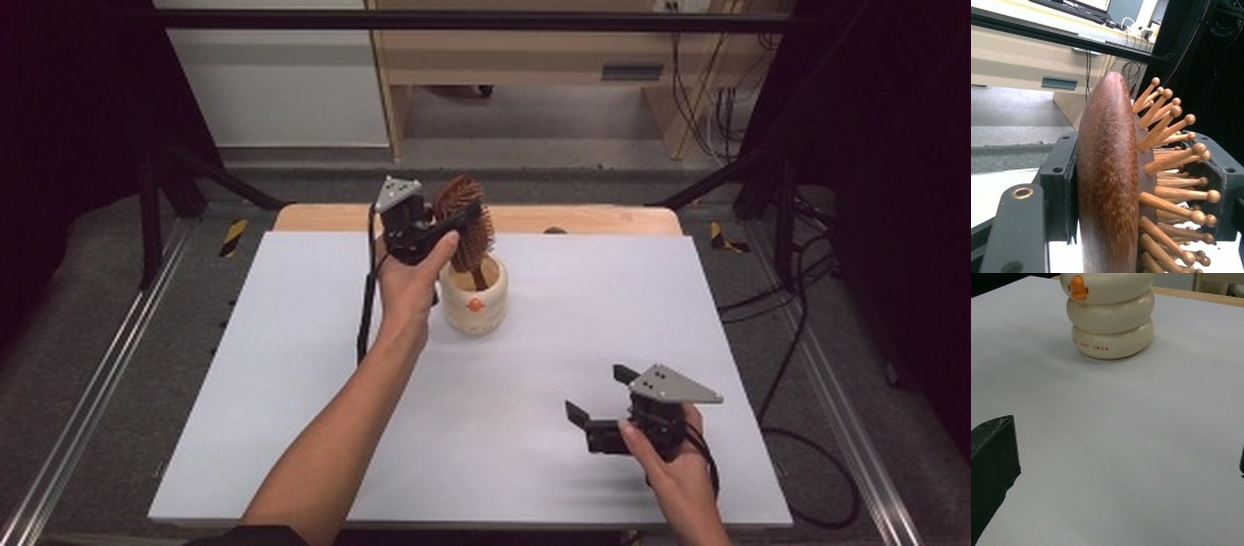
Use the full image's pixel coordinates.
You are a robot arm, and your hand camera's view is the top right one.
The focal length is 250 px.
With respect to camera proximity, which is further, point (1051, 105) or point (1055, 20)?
point (1051, 105)

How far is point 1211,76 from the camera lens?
1.335 meters

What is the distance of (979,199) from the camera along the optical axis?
12.75 inches

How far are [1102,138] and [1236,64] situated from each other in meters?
1.361

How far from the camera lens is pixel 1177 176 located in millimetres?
107

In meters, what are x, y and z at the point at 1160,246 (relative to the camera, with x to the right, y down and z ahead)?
(0.018, 0.037, 0.083)

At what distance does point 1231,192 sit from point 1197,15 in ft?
4.258

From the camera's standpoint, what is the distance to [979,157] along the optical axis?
123.2 cm

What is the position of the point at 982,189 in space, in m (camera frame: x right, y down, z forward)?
(-0.174, 0.074, 0.343)

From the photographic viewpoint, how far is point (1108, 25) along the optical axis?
1420 mm

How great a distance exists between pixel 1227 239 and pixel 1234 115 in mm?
1312

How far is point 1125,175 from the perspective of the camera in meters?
0.072

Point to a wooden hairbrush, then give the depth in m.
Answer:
(1111, 171), 0.073 m

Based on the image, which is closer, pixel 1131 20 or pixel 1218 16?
pixel 1218 16

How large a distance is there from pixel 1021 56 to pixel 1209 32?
3.106 feet

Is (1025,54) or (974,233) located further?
(1025,54)

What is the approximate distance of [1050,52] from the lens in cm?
127.4

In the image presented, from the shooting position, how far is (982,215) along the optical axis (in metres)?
0.301
